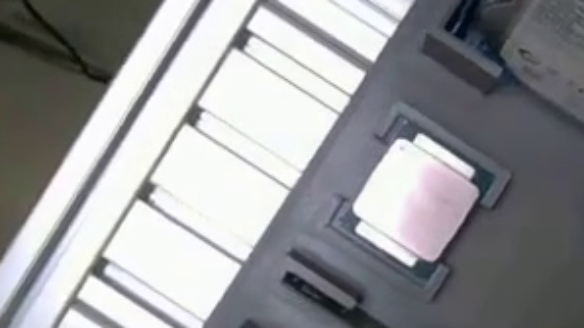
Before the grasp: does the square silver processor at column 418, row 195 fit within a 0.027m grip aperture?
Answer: No.
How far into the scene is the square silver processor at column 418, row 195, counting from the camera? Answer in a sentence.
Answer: Along the camera's viewing axis, the square silver processor at column 418, row 195 is 319mm out.
